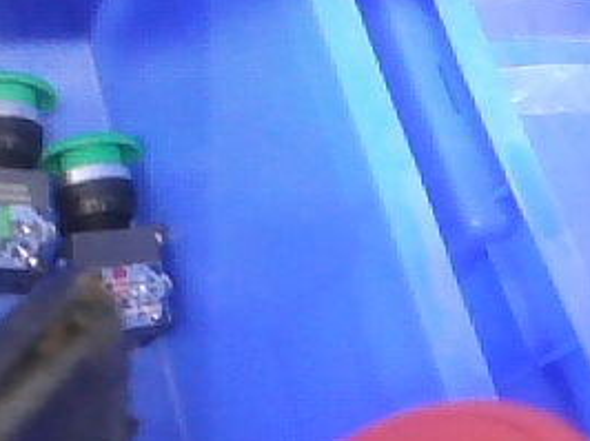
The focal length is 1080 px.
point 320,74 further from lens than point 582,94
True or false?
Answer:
false
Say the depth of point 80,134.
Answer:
~0.457 metres
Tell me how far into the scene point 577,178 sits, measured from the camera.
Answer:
~0.592 metres
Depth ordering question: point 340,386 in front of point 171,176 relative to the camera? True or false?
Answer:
true
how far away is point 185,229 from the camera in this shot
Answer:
~0.418 metres
